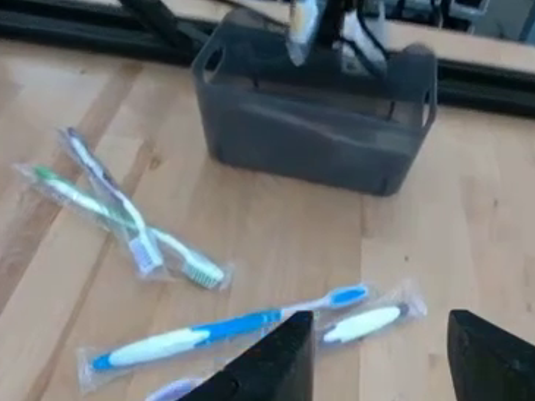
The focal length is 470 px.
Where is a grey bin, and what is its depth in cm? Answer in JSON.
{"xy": [310, 122], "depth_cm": 37.0}
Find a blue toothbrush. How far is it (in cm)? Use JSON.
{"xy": [176, 341], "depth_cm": 29.9}
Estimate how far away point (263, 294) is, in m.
0.34
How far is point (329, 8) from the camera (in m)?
0.46
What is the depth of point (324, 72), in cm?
48.3
